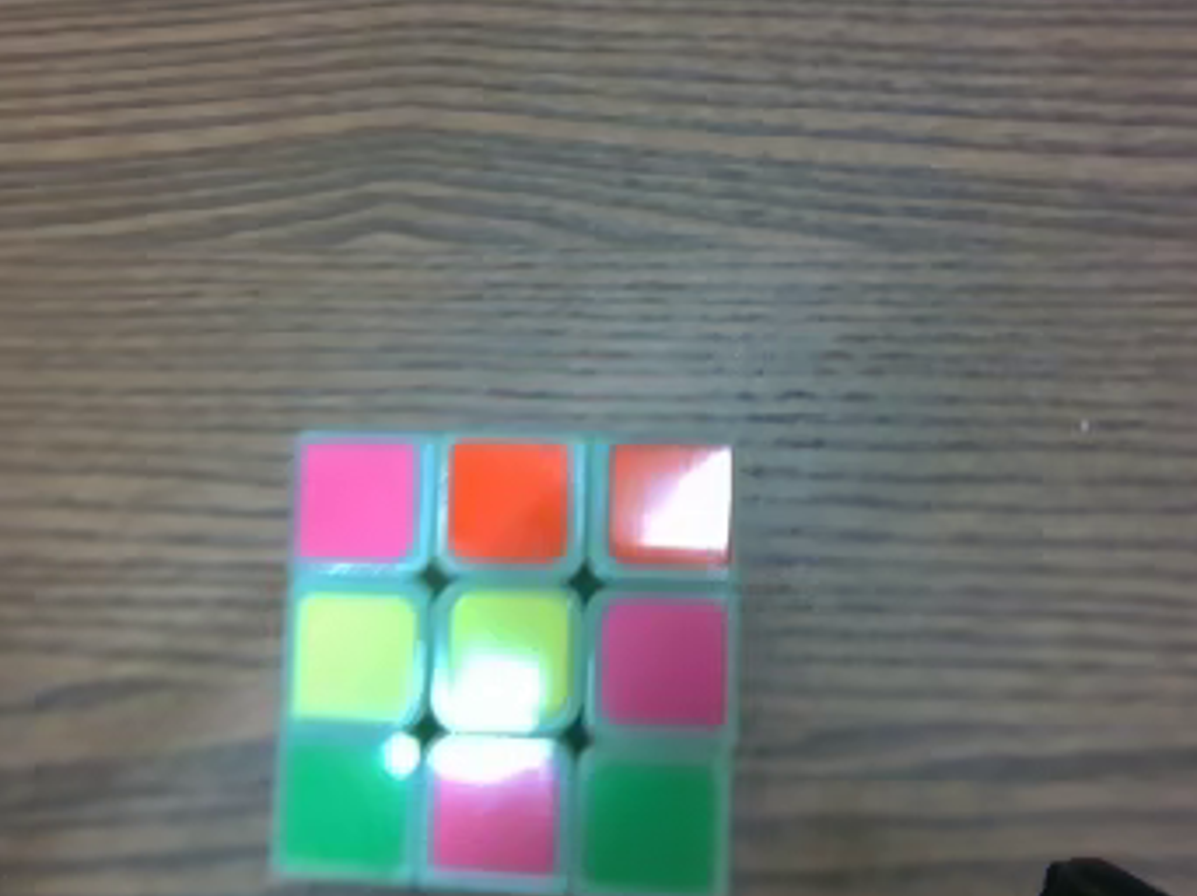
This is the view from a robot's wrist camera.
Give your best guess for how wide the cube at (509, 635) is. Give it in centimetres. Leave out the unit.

1.7

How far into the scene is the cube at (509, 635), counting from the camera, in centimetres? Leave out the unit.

13.7

